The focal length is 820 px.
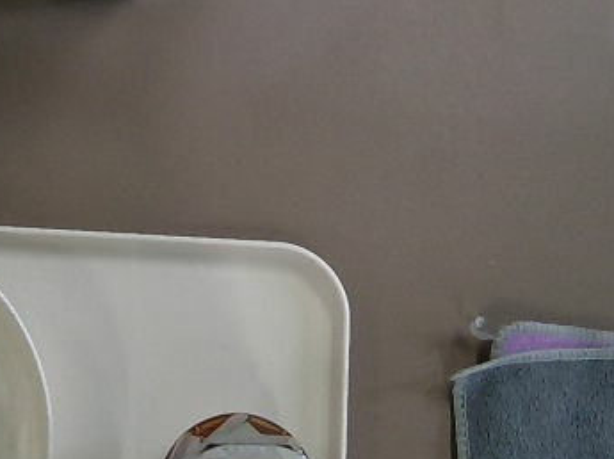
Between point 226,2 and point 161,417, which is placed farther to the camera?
point 226,2

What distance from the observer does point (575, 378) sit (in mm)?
393

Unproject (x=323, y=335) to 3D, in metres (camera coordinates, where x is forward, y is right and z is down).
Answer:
(0.388, 0.007, 0.050)

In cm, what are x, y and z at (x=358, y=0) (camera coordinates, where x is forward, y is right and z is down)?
(42.0, 2.5, -11.4)

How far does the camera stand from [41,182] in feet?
1.26

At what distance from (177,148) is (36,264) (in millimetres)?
87

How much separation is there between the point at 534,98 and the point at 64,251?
24.1cm

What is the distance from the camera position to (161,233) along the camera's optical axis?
0.39 meters

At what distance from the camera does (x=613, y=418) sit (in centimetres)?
39.2

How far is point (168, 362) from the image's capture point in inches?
14.81

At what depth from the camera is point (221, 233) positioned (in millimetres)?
391

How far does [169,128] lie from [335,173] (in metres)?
0.08

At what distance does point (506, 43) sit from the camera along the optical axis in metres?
0.43

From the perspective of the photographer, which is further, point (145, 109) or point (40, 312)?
point (145, 109)

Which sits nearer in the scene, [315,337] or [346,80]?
[315,337]

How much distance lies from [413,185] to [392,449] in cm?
12.5

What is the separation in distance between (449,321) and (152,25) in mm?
204

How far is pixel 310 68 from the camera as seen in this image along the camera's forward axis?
411 mm

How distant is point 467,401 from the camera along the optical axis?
38.6cm

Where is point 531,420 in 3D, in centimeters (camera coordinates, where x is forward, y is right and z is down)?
(38.7, 10.1, 8.7)

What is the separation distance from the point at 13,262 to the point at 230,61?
5.67 inches
